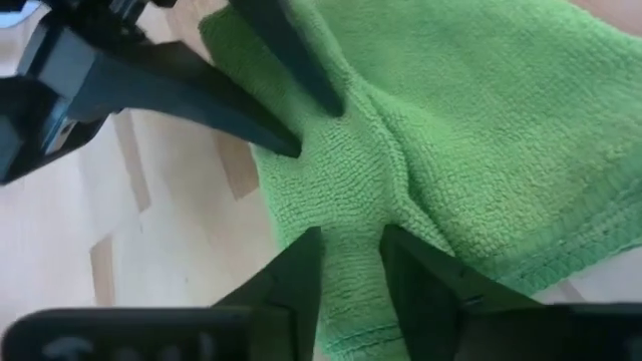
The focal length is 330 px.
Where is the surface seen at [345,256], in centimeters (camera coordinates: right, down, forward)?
(0.8, 2.5, 11.1)

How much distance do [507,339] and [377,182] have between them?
0.070 metres

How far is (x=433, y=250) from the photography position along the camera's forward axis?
8.5 centimetres

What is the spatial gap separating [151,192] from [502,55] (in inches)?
6.20

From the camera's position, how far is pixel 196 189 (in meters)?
0.146

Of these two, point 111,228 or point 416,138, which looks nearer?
point 416,138

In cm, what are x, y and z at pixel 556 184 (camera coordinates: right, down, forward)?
(7.0, 0.1, 9.7)

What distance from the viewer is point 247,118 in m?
0.116

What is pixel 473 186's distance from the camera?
0.341 ft

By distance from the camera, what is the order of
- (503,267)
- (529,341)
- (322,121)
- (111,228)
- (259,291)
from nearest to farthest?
1. (529,341)
2. (259,291)
3. (503,267)
4. (322,121)
5. (111,228)

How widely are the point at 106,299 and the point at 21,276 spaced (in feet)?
0.210

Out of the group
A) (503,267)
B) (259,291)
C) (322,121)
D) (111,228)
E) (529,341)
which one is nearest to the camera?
(529,341)

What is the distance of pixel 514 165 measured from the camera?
10.2cm

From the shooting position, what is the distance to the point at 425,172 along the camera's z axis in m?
0.110

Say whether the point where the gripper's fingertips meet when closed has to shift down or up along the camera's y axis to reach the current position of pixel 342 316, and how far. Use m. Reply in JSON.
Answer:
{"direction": "down", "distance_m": 0.024}

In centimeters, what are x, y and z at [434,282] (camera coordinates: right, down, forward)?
(2.4, 2.1, 6.9)

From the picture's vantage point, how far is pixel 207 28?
138 mm

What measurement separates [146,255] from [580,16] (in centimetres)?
18.9

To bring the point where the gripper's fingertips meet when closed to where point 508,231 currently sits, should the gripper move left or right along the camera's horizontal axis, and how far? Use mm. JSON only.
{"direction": "right", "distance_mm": 45}

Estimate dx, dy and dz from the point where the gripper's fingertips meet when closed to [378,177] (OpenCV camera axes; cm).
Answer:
(0.9, -2.0, 0.3)

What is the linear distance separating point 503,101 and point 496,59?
0.016 m

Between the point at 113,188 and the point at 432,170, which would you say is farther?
the point at 113,188

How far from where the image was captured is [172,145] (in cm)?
15.9

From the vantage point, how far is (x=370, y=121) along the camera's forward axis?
119 millimetres

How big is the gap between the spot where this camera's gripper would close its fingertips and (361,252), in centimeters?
0.6

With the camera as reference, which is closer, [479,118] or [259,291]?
[259,291]

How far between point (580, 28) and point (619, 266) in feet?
0.249
